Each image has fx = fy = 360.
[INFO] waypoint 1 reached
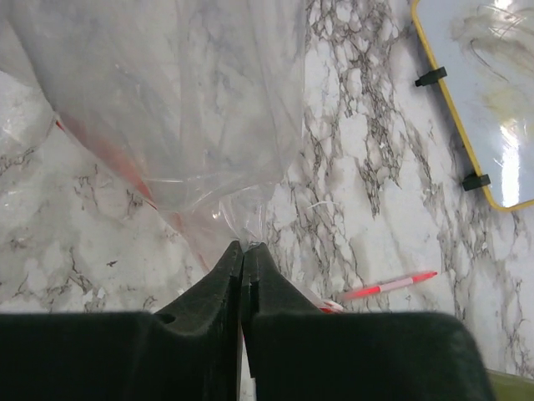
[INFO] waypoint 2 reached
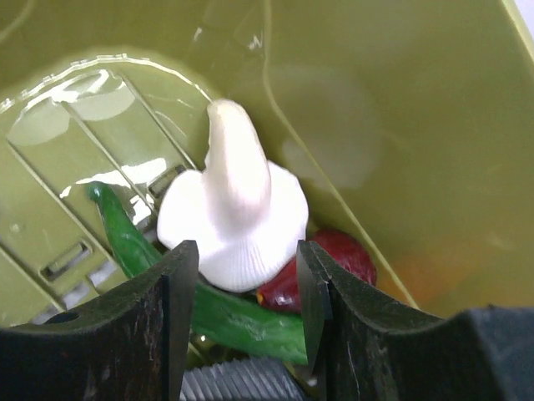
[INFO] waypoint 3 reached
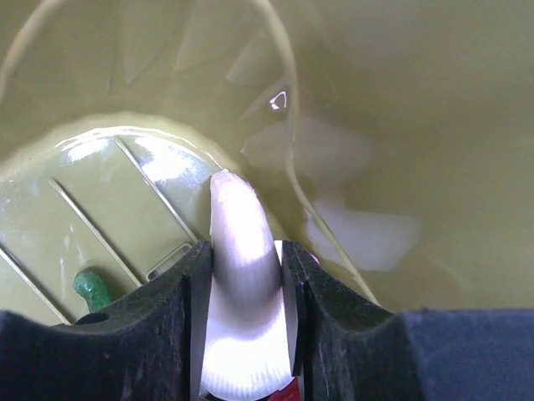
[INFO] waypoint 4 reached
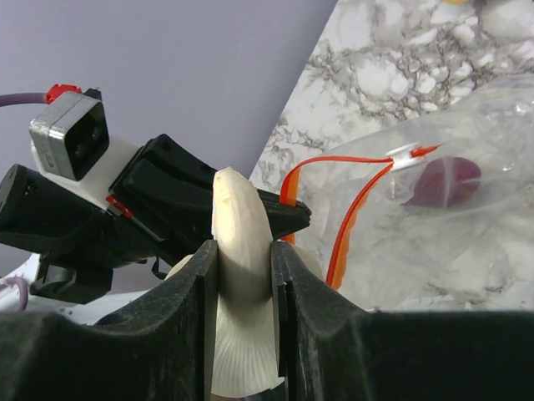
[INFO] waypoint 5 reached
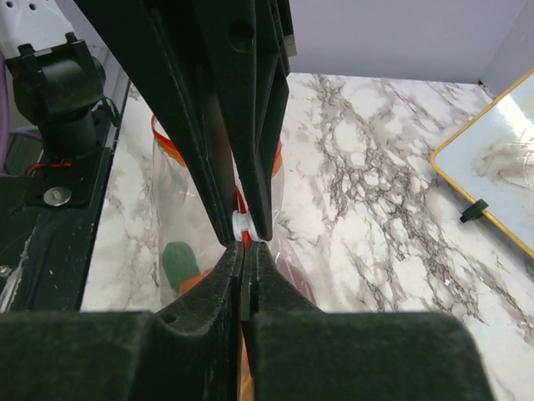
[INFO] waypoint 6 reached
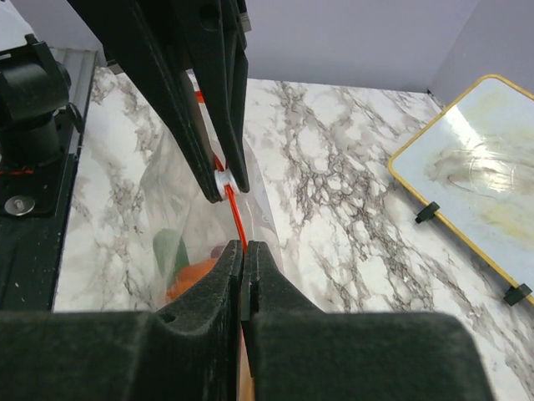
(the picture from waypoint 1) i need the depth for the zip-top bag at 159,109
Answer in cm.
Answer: Roughly 33.4 centimeters.
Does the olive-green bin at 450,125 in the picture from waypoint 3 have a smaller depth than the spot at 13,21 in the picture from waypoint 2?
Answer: Yes.
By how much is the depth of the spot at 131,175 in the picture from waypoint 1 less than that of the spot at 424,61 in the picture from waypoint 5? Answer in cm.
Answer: 44.6 centimeters.
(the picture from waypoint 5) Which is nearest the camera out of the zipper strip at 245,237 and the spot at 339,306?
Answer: The zipper strip at 245,237.
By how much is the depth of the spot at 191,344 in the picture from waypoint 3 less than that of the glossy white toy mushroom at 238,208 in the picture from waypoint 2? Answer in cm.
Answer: 8.1 centimeters.
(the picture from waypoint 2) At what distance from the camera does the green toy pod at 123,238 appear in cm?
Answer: Roughly 16.6 centimeters.
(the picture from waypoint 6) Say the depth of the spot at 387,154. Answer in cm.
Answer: Roughly 63.3 centimeters.
